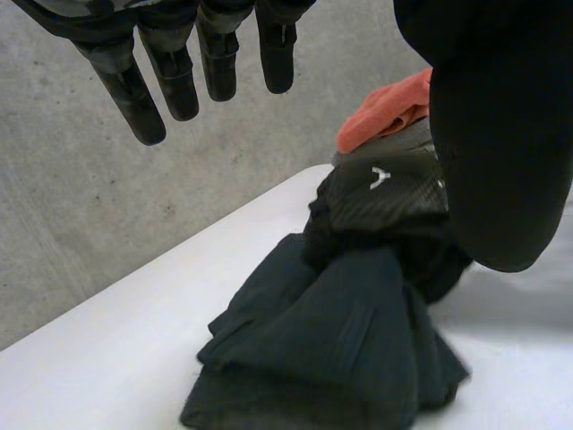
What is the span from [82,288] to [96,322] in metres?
0.128

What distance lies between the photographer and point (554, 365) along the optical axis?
24.3 cm

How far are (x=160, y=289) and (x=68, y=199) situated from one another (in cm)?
22.8

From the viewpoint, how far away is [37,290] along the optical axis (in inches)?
22.26

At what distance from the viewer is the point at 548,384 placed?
0.232 m

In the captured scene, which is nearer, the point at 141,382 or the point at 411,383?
the point at 411,383

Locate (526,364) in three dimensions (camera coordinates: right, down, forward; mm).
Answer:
(172, 105, 250)

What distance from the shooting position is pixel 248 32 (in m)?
0.837

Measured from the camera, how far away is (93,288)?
0.625 meters

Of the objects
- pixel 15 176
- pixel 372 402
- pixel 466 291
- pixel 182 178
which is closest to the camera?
pixel 372 402

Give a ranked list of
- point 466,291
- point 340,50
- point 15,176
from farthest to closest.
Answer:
1. point 340,50
2. point 15,176
3. point 466,291

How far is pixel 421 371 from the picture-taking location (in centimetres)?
23.1

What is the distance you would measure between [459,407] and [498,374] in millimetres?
40

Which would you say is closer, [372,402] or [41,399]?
[372,402]

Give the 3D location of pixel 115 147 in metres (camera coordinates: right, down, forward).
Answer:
(-0.315, -0.129, 0.639)

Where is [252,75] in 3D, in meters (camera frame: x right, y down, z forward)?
(-0.086, -0.345, 0.850)

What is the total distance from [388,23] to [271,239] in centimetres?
108.0

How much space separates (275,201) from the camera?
2.612 feet

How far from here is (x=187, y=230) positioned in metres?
0.750

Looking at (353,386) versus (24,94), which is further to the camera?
(24,94)

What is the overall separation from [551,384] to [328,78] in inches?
38.43

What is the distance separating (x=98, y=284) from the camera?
63.0 cm

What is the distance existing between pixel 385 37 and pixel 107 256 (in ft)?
3.851
